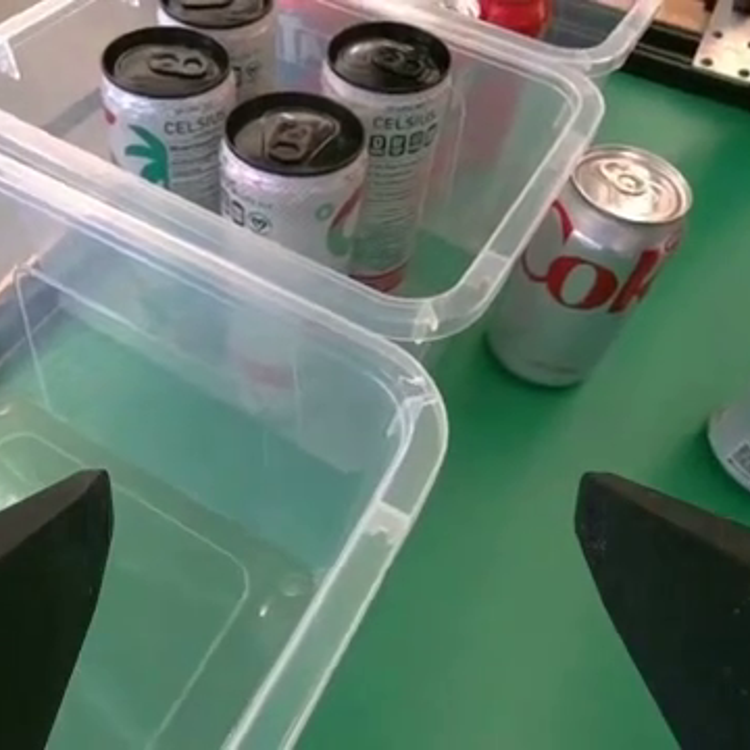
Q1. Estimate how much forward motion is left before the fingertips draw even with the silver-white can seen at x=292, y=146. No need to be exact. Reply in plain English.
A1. For the fingertips to be even with the silver-white can seen at x=292, y=146, the arm must advance 175 mm.

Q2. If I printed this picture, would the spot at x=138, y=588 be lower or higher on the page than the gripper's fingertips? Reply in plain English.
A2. In the picture, the spot at x=138, y=588 appears lower than the gripper's fingertips.

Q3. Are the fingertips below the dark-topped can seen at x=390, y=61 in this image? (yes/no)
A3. Yes.

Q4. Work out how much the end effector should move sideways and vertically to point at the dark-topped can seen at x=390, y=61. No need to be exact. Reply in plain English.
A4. The planar move that aligns the end effector with the dark-topped can seen at x=390, y=61 is 34 mm right and 87 mm up.

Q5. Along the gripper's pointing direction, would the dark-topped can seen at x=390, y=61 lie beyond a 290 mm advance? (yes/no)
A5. No

